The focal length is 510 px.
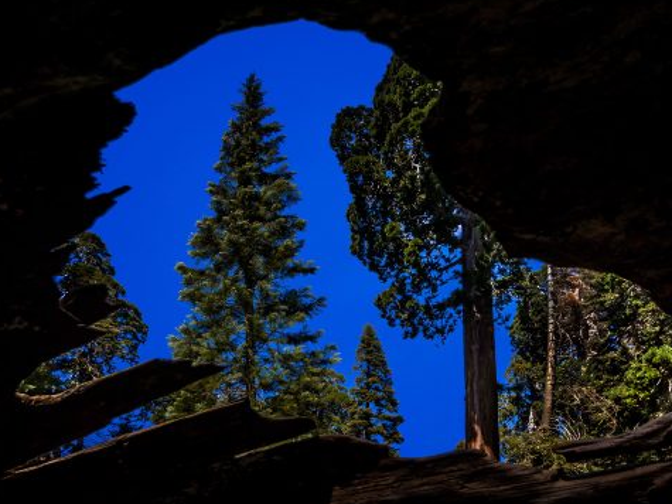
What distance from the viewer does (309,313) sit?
60.2 ft

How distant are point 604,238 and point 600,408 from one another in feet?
40.5

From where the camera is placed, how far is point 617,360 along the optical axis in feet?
54.5

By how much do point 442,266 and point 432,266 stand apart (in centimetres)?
28

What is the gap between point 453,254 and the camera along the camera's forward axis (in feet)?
48.2

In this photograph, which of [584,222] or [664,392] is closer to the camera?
[584,222]

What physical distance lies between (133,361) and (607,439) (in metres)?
18.4

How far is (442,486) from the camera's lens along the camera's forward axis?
690 centimetres

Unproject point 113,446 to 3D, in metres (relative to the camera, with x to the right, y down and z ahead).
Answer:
(-2.79, 2.44, 6.27)

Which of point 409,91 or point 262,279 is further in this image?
point 262,279

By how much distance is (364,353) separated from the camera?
109ft

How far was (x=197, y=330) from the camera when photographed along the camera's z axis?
17.2 metres

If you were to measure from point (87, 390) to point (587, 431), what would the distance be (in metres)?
15.3

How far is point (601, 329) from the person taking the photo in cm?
1807

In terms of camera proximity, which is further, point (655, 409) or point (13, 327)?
point (655, 409)

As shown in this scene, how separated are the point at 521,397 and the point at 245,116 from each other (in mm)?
16291

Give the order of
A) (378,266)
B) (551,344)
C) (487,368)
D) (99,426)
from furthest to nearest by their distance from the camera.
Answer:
(551,344), (378,266), (487,368), (99,426)

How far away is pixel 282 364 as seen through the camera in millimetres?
16905

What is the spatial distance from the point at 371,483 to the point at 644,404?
11092 mm

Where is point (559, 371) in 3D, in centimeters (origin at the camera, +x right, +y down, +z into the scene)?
(791, 424, 1806)

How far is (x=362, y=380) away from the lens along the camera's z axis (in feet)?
109

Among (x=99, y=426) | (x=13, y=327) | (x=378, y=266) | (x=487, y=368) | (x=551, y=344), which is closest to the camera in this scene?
(x=13, y=327)

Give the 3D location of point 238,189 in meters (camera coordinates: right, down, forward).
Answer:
(-3.72, -2.39, 19.31)
